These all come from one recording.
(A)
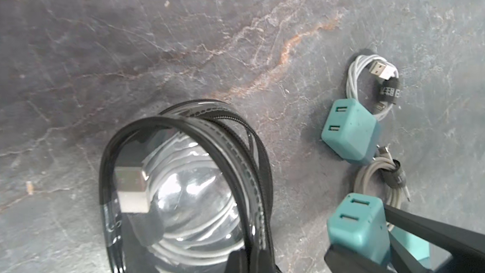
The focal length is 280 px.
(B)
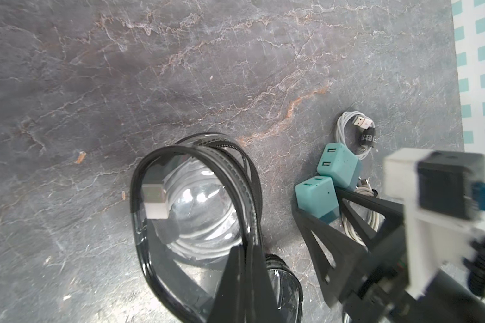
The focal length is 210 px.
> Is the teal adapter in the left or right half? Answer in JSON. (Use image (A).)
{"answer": "right"}
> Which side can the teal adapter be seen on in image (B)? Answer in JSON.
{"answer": "right"}
